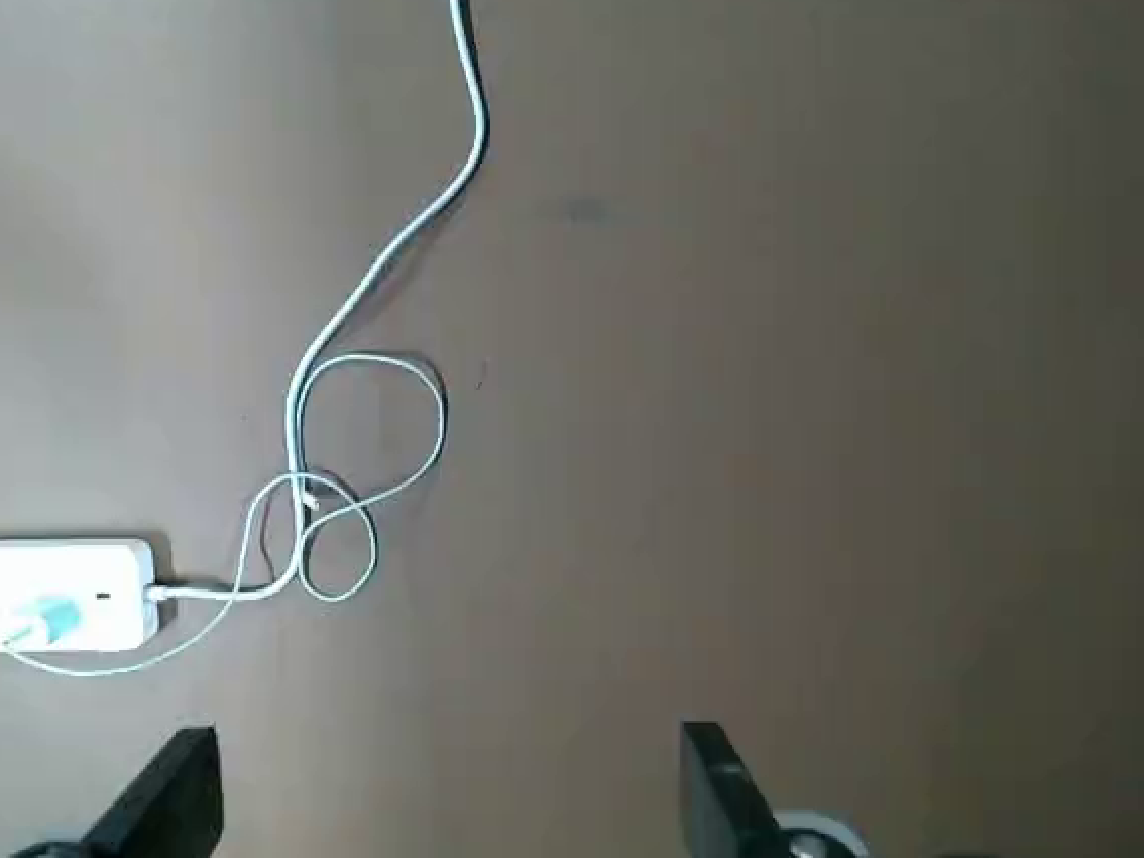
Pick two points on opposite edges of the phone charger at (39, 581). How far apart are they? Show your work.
Actual size ~ 9.1 cm
Endpoints: (39, 540), (39, 651)
Size in pixels = 651 - 540 = 111 px
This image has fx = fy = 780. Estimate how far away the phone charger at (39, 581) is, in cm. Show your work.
Distance = focal length * actual size / size in pixels = 780 * 9.1 / 111 = 63.9 cm
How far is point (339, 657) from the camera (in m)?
0.65
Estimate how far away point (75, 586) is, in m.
0.62
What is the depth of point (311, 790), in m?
0.67
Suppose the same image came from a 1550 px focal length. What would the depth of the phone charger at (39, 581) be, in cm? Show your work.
Distance = focal length * actual size / size in pixels = 1550 * 9.1 / 111 = 127.1 cm
